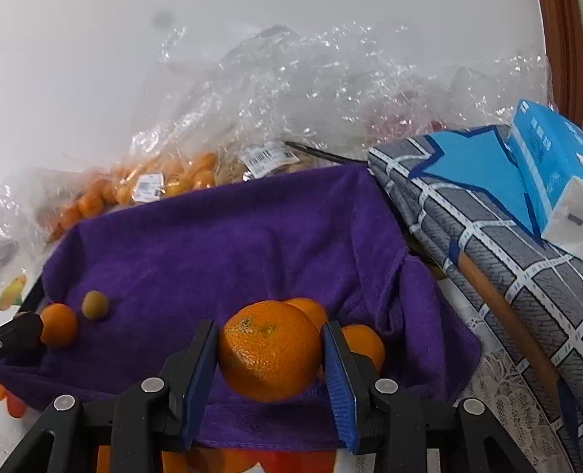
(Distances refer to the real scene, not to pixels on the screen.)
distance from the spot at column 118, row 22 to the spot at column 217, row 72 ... 18.8cm.
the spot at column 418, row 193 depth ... 19.0cm.
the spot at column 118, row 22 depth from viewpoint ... 30.7cm.
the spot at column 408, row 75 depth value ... 32.5cm.
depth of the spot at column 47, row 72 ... 33.4cm.
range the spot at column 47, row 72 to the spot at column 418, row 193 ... 58.5cm.
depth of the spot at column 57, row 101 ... 37.1cm.
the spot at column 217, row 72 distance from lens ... 35.5cm.
